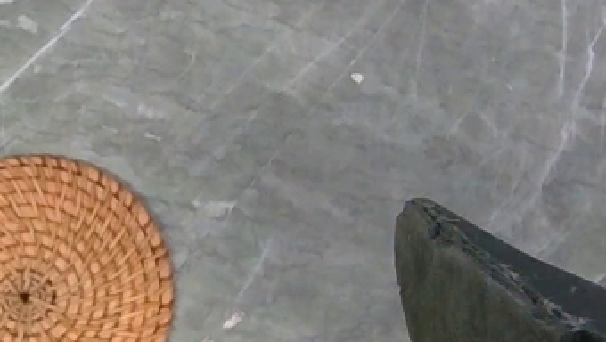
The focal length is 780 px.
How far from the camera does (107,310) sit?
11.32 inches

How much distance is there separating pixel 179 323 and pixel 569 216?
0.186 meters

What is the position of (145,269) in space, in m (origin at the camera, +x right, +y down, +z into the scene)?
(-0.061, 0.038, 0.294)

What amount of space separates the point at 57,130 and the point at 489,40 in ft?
0.659

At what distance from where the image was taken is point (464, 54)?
0.362 metres

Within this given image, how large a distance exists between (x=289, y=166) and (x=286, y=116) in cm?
2.1

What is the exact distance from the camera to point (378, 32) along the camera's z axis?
1.143ft

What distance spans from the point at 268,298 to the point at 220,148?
0.208 feet

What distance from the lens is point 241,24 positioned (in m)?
0.326

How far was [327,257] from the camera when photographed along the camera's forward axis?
0.327 metres

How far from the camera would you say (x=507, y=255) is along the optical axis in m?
0.113

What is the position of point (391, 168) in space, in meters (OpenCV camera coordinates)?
(0.037, -0.002, 0.343)

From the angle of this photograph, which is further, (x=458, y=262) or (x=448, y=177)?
(x=448, y=177)

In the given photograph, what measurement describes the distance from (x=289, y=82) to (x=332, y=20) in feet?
0.117

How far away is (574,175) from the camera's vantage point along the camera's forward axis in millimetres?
376

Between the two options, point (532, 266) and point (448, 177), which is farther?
point (448, 177)

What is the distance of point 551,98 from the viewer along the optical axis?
37.6cm

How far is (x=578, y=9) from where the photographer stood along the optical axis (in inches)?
15.29

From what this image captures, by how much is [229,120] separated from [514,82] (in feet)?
0.454

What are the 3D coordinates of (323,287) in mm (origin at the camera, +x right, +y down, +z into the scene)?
(7, 47, 325)
